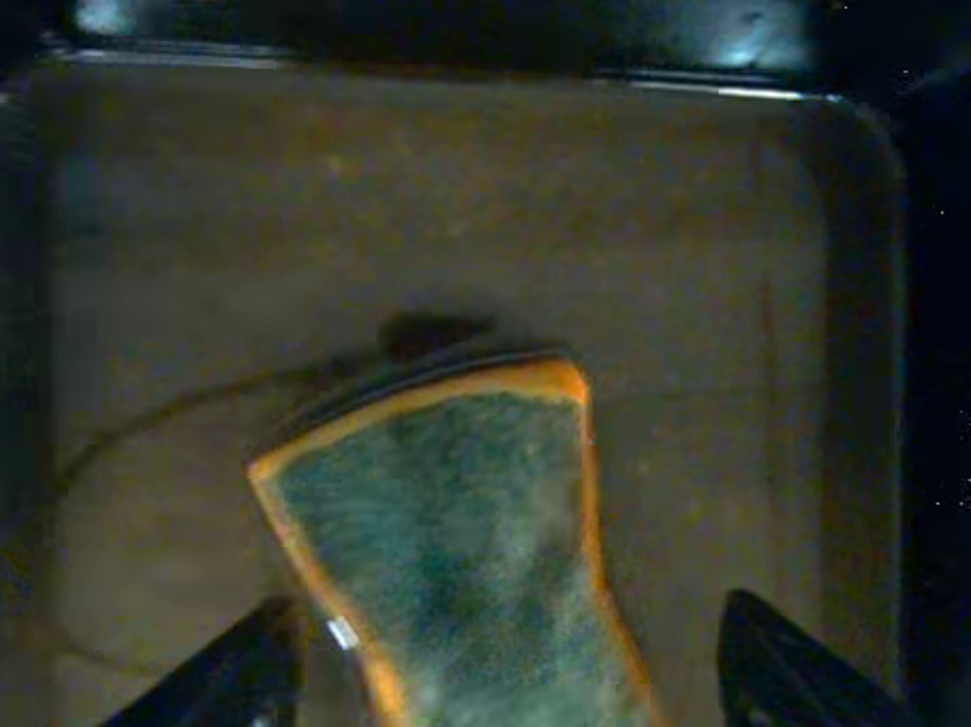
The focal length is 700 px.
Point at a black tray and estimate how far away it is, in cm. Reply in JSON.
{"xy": [43, 321], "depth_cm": 12.3}
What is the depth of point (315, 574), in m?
0.105
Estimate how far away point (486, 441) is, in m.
0.106
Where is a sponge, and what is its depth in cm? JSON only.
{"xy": [450, 544], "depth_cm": 10.5}
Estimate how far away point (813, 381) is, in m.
0.142
